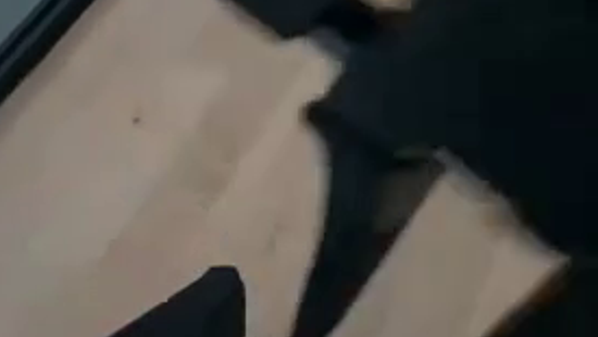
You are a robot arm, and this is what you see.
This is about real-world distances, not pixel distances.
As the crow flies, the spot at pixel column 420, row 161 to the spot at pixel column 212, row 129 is 31.2 cm.
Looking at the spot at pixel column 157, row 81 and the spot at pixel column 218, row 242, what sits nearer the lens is the spot at pixel column 218, row 242.
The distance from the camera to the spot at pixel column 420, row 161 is 18.6 cm.
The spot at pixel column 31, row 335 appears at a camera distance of 40.9 cm.
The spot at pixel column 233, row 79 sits 50.6 cm from the camera.
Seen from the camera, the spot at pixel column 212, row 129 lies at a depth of 48.3 cm.
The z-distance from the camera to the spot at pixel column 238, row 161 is 46.9 cm.
